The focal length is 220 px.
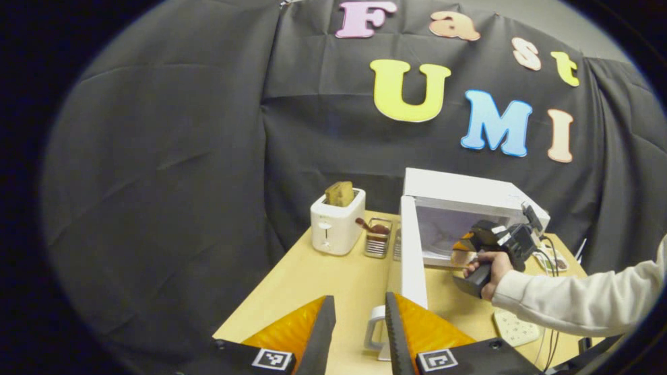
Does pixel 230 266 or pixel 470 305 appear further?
pixel 230 266

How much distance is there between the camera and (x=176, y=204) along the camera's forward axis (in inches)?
23.46

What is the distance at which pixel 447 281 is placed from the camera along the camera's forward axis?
1.629 feet

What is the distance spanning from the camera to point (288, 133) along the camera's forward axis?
0.945 m

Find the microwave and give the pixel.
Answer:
[462,213]

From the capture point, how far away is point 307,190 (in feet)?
3.333

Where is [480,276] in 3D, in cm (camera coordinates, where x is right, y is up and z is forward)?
(25.0, -17.3, 27.7)

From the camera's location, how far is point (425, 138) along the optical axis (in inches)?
33.84

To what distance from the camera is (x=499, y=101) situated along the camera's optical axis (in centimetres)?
69.6

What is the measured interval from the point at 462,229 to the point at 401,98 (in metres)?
0.647

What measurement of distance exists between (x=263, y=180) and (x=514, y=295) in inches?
40.52

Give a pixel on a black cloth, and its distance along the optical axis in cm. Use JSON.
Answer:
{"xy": [186, 156], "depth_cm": 61.6}

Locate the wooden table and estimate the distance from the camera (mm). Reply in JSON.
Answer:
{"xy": [307, 291], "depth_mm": 489}

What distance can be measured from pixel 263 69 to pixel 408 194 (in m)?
0.889

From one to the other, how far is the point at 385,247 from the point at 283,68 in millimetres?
954

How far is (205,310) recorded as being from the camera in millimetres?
650

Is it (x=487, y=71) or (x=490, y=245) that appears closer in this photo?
(x=490, y=245)

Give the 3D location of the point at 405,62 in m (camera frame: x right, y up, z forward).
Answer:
(0.290, 0.637, 0.762)

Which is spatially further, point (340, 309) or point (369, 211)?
point (369, 211)

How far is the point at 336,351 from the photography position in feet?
1.032
